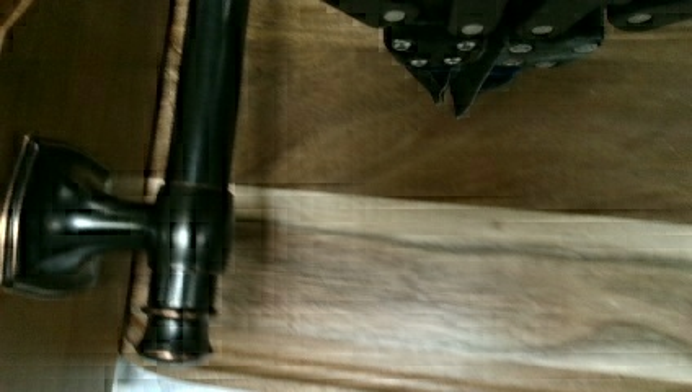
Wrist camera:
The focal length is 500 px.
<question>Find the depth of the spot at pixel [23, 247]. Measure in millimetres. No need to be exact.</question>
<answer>approximately 155 mm</answer>
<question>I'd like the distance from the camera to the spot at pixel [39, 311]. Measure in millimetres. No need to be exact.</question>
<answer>approximately 174 mm</answer>
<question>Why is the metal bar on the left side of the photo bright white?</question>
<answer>It is not white; it is black with coppery edges.</answer>
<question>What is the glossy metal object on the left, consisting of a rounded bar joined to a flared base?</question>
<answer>A handle.</answer>
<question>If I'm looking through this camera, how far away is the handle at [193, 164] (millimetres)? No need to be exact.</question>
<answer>approximately 173 mm</answer>
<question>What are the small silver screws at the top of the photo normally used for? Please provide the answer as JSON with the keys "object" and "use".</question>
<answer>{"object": "screws", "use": "fastening parts together"}</answer>
